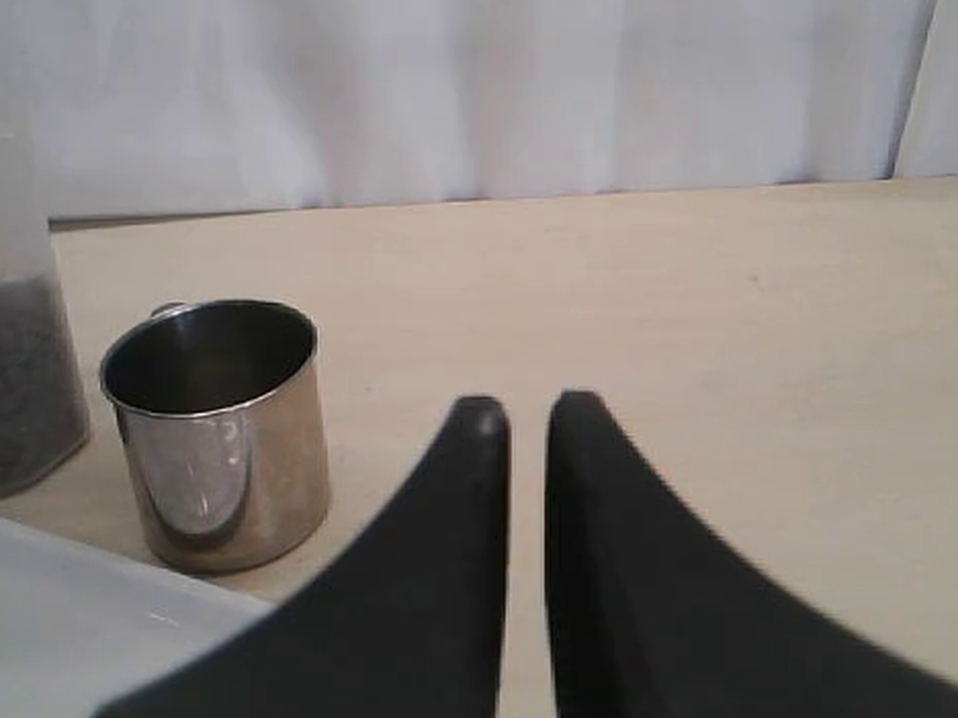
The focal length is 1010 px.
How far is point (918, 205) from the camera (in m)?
0.71
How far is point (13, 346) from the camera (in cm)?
42.7
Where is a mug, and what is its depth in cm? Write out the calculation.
Pixel: (211, 385)
Edge pixels: (204, 304), (227, 569)
Apparent span = √((227 - 204)² + (569 - 304)²) = 266 px
Physical span ≈ 10.9 cm
Depth = focal length · physical span / apparent span = 1010 · 10.9 / 266 = 41.4 cm
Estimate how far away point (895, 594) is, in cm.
38.9
